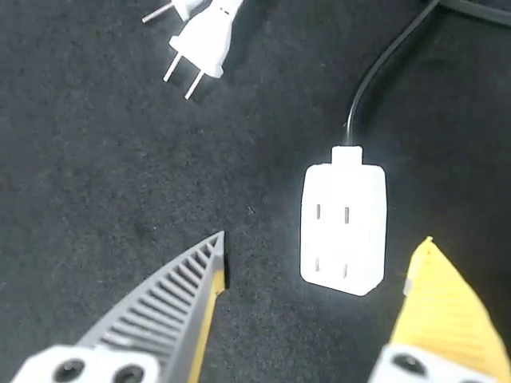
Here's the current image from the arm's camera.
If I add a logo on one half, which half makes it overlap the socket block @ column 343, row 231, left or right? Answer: Right.
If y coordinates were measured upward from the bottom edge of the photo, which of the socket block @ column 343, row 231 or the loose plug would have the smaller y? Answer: The socket block.
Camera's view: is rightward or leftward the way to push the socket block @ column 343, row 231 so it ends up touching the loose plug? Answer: Leftward.
